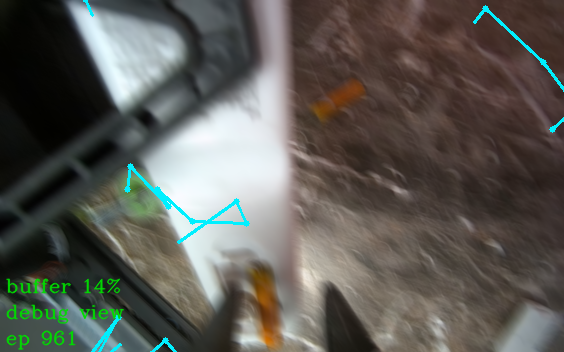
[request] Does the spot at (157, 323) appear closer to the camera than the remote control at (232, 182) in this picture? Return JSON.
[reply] {"answer": false}
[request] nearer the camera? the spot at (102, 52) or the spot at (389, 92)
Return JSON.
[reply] {"answer": "spot at (102, 52)"}
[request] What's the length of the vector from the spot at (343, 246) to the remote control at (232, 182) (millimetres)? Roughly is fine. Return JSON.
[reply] {"answer_mm": 157}
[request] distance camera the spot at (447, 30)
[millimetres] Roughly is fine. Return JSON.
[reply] {"answer_mm": 157}
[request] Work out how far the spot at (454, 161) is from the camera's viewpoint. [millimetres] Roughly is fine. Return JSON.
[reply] {"answer_mm": 165}
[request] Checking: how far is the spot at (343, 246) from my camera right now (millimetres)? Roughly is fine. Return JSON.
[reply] {"answer_mm": 189}
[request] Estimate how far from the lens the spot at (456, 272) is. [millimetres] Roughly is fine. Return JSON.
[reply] {"answer_mm": 172}
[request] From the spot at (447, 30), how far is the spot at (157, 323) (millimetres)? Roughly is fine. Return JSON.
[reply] {"answer_mm": 403}
